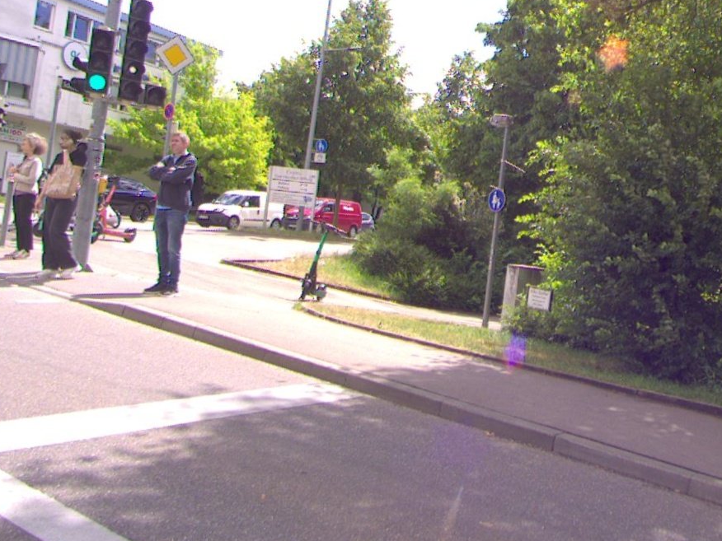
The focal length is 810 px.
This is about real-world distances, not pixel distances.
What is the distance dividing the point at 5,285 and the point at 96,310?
172 centimetres

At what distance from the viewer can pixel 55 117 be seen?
1829 inches

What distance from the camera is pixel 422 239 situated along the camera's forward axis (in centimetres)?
2220

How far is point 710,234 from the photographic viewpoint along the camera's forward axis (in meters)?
8.66

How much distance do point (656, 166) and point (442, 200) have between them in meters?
13.0

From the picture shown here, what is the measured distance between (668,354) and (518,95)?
59.1 ft

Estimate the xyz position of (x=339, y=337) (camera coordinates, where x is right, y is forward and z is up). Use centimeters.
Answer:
(-19, 897, -68)

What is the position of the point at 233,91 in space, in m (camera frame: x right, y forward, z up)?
(-7.26, 50.22, 10.23)

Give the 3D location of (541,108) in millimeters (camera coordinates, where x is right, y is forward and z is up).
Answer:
(5092, 22510, 4451)

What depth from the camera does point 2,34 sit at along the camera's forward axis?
43408 millimetres

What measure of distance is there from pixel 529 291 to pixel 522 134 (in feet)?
35.9

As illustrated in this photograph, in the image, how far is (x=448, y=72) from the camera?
121 feet

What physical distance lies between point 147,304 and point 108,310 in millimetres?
497

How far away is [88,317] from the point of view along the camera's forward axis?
889cm

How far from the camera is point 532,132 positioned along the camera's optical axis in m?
23.0

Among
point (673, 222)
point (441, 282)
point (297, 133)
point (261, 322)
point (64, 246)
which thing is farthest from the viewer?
point (297, 133)

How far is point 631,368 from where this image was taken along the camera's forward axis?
896cm

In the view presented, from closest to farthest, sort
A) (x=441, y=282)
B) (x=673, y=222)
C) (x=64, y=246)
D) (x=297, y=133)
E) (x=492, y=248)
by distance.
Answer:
(x=673, y=222) < (x=64, y=246) < (x=441, y=282) < (x=492, y=248) < (x=297, y=133)

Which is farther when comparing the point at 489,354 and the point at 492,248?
the point at 492,248

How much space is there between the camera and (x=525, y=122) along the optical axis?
25.9m

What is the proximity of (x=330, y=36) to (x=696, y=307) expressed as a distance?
21131mm

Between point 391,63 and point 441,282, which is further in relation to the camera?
point 391,63

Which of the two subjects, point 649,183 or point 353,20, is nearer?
point 649,183
